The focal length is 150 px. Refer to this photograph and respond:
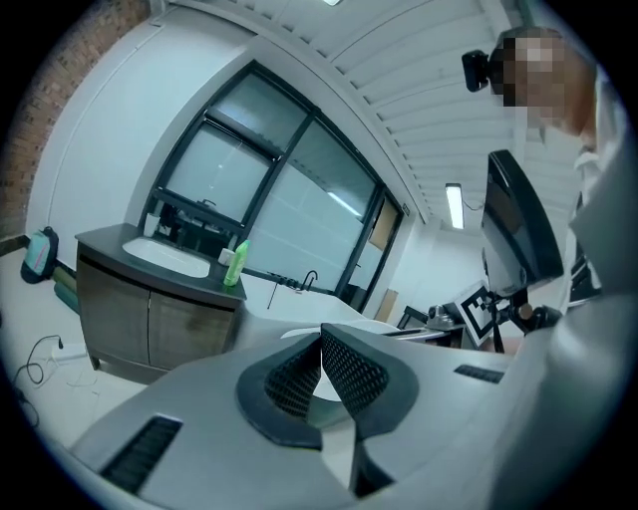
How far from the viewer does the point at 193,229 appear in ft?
3.749

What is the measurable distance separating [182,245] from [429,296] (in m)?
3.773

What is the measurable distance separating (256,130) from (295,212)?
971 mm

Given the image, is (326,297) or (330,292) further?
(330,292)

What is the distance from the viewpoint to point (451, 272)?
2491 millimetres

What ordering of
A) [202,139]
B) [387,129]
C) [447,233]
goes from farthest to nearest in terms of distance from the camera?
[447,233] > [387,129] > [202,139]

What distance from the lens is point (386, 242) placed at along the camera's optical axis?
2850 mm

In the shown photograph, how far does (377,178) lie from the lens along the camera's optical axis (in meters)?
2.263

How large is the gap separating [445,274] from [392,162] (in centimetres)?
242.7

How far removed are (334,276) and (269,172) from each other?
1.661 meters

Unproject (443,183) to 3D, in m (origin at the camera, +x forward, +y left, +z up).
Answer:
(1.922, -1.978, 1.110)

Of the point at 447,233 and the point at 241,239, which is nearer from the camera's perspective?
the point at 241,239

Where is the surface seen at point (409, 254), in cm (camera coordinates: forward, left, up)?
(288.0, -184.1, -4.9)

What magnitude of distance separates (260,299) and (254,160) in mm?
1406

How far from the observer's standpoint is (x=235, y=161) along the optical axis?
1.186 metres

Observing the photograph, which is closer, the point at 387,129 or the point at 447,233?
the point at 387,129

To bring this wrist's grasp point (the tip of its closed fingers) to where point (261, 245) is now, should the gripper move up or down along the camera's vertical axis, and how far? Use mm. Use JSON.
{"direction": "up", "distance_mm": 125}

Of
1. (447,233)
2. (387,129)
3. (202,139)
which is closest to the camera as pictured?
(202,139)

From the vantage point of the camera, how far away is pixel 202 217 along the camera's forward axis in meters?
1.102

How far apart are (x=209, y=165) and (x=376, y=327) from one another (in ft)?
7.299

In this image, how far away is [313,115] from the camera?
4.695 feet

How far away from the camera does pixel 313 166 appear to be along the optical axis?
65.52 inches

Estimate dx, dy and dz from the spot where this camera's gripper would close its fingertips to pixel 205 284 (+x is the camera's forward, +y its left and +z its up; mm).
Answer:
(423, 487, -82)

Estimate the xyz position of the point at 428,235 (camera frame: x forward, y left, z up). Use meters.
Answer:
(2.975, -2.419, 0.375)

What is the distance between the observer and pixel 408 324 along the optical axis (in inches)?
110.79

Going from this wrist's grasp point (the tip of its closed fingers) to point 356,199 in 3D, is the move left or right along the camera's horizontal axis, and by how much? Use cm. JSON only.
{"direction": "right", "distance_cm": 53.1}

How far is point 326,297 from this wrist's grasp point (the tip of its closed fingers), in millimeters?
2052
